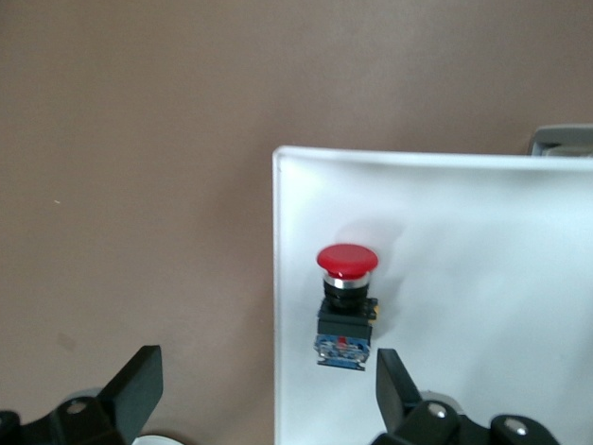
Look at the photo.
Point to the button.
x=347, y=303
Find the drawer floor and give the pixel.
x=463, y=232
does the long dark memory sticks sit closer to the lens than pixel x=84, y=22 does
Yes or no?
I don't see any long dark memory sticks in this image.
